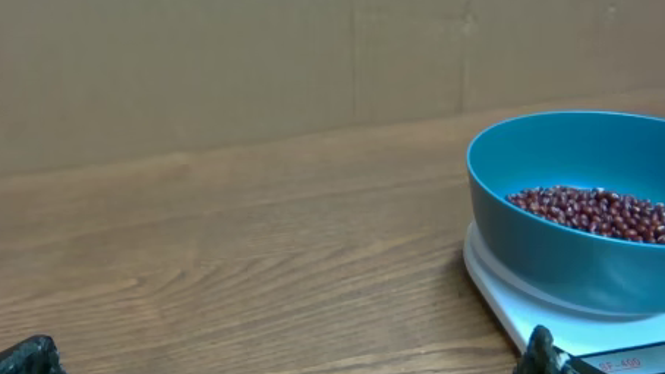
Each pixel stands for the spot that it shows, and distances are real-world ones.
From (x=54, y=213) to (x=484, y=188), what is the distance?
43.3 centimetres

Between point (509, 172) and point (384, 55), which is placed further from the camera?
point (384, 55)

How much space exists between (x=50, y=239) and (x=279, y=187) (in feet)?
0.757

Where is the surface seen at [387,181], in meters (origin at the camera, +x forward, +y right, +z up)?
(0.504, 0.056, 0.006)

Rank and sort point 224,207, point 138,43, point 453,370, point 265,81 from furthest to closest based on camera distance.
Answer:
point 265,81, point 138,43, point 224,207, point 453,370

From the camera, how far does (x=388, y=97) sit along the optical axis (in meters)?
0.630

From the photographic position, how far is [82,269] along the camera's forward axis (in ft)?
1.300

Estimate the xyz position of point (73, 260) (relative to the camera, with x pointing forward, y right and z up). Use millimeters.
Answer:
(408, -232, -66)

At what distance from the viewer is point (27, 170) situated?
1.872 feet

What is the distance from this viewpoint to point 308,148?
58.6 cm

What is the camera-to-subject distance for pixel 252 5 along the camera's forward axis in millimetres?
543

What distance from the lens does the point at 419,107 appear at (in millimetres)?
646

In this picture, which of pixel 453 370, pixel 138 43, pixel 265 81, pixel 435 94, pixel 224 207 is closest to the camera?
pixel 453 370

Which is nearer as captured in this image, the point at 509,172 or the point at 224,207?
the point at 509,172

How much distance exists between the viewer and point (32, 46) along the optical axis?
0.509m

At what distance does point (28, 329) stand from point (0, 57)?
33.9 centimetres

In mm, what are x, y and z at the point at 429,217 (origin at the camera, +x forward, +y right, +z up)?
(439, 87, -28)

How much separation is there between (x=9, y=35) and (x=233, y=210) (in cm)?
32.3

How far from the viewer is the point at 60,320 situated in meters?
0.341

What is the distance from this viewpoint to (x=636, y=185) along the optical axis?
1.174ft

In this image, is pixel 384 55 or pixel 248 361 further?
pixel 384 55

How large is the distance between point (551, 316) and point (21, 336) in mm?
364

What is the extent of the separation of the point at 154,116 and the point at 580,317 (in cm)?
49.2
